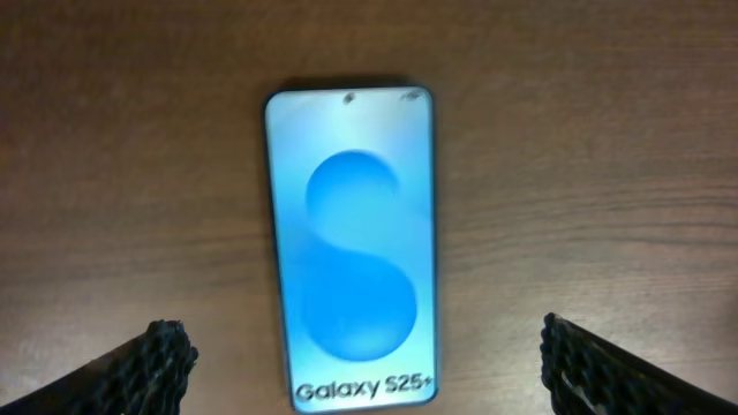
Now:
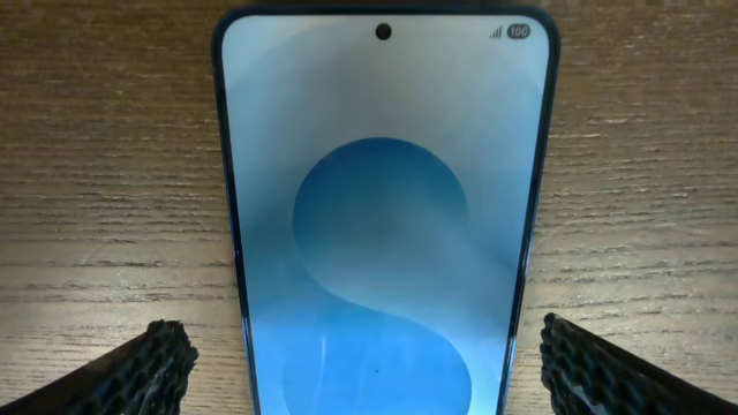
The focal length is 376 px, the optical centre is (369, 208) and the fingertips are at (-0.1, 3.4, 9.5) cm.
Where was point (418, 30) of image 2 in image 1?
[364, 97]
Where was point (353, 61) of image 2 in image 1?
[334, 114]
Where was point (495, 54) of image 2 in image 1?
[403, 107]
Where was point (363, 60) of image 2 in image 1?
[339, 113]
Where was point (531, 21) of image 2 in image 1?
[420, 89]
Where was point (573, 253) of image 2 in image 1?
[466, 210]
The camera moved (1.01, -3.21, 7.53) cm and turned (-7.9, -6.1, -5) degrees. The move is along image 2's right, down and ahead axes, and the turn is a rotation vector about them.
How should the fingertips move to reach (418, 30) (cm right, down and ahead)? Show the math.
In image 1: (364, 97)
Lens distortion: small
Without the rotation = (364, 97) rotated by (7.9, 6.1, 5) degrees = (418, 39)
Parallax in y = 39 - 30 = 9 px, too small to triangulate
Depth by eye ≈ 8.0 cm
Right of the camera = (x - centre x) × depth / focal length = (418 - 369) × 8.0 / 376 = 1.0 cm
Down from the camera = (y - centre y) × depth / focal length = (30 - 208) × 8.0 / 376 = -3.8 cm
From the fingertips = (right, down, depth) - fingertips = (1.0, -3.8, 8.0) - (-0.1, 3.4, 9.5) = (1.1, -7.2, -1.5) cm
Between the fingers? no
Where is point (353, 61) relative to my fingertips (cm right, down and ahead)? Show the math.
In image 1: (334, 114)
Lens distortion: small
Without the rotation = (334, 114) rotated by (7.9, 6.1, 5) degrees = (384, 56)
Parallax in x = 384 - 353 = 31 px
Pixels from centre = 384 - 369 = 15 px
Depth = (focal length × move right - pixels from centre × move ahead) / parallax = (376 × 1.01 - 15 × 7.53) / 31 = (379.76 - 112.95) / 31 = 266.81 / 31 = 8.6 cm
Right of the camera = (x - centre x) × depth / focal length = (353 - 369) × 8.6 / 376 = -0.4 cm
Down from the camera = (y - centre y) × depth / focal length = (61 - 208) × 8.6 / 376 = -3.4 cm
From the fingertips = (right, down, depth) - fingertips = (-0.4, -3.4, 8.6) - (-0.1, 3.4, 9.5) = (-0.3, -6.8, -0.9) cm
Between the fingers? no
